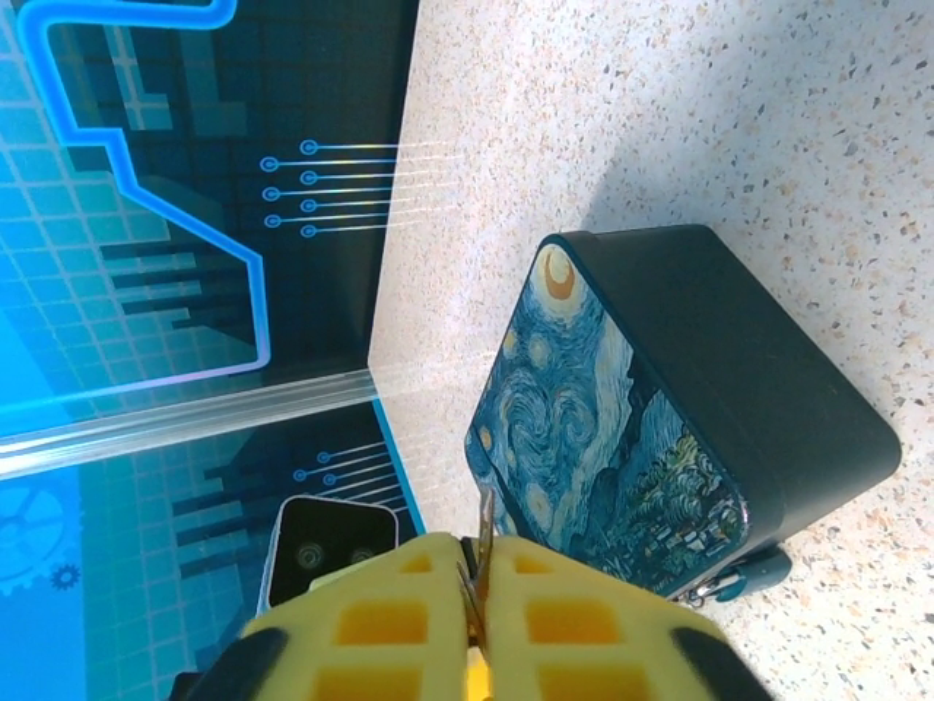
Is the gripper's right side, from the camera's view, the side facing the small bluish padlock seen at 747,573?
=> Yes
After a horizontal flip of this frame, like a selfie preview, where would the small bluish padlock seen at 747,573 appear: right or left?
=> Left
